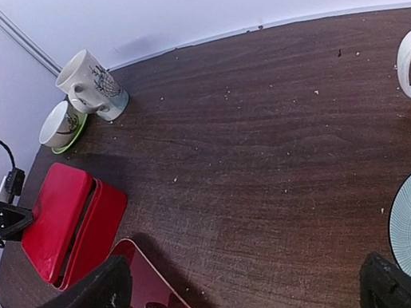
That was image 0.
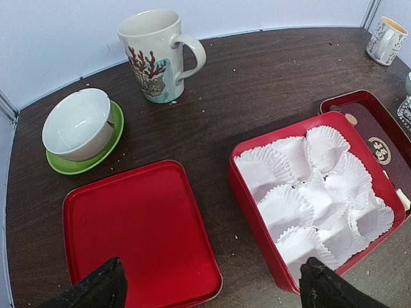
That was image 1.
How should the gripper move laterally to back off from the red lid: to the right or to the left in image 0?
right
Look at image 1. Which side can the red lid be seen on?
left
